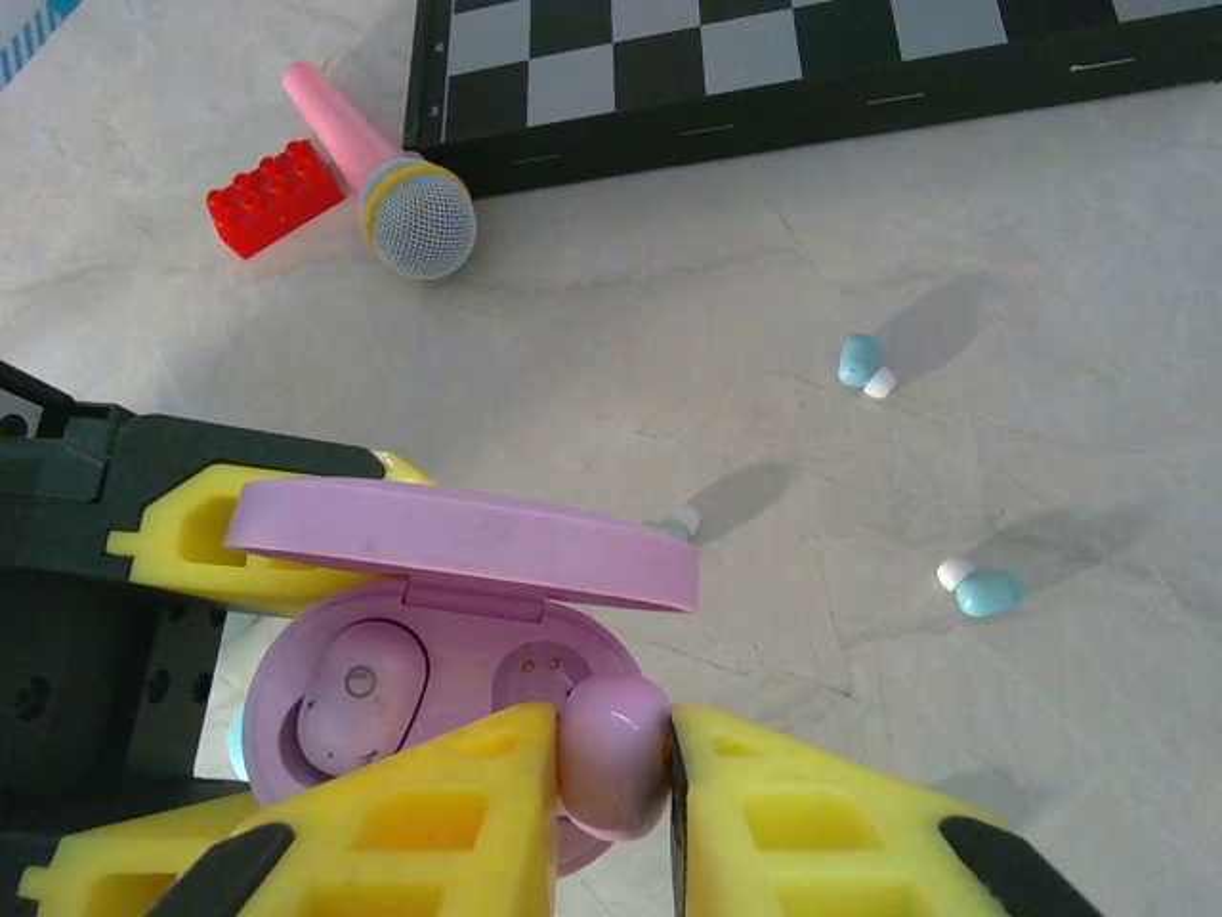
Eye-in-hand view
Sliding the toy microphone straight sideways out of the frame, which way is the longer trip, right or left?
right
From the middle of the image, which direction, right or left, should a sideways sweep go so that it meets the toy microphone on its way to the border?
left
